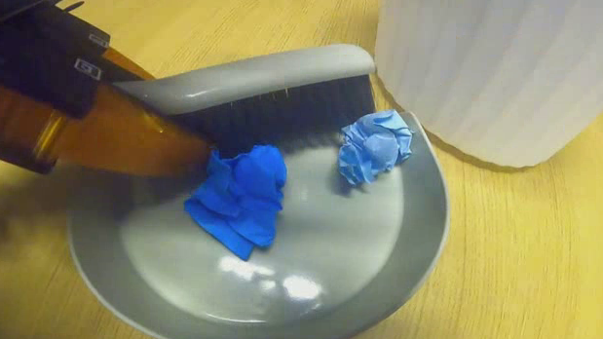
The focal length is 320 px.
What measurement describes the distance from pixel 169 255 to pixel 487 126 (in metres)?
0.217

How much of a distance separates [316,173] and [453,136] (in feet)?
0.362

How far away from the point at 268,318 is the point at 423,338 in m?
0.095

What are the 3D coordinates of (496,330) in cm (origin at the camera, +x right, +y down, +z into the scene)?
(13.5, 11.0, 14.9)

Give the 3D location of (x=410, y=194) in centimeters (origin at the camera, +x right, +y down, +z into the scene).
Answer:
(6.4, 1.5, 17.3)

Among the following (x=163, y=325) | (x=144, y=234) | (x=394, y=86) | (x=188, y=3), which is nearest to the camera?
(x=163, y=325)

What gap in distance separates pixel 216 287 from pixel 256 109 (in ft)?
0.369

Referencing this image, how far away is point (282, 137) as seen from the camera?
190mm

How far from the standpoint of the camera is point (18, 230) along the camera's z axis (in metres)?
0.172

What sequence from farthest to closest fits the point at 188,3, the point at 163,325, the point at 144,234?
the point at 188,3 → the point at 144,234 → the point at 163,325

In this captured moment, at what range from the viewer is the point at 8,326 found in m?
0.125

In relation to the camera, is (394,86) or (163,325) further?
(394,86)

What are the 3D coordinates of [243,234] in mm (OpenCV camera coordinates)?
(-30, 38, 157)

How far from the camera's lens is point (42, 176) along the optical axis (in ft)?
0.661

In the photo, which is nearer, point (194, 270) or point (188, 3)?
point (194, 270)

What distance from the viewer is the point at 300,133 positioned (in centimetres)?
19.2

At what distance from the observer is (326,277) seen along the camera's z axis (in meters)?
0.154

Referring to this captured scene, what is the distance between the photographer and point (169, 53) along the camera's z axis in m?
0.289

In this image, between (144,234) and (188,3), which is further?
(188,3)

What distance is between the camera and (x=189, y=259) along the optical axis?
6.01 inches

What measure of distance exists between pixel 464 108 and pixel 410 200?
3.16 inches

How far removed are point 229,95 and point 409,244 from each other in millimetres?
124

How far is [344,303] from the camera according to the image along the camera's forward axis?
145 mm
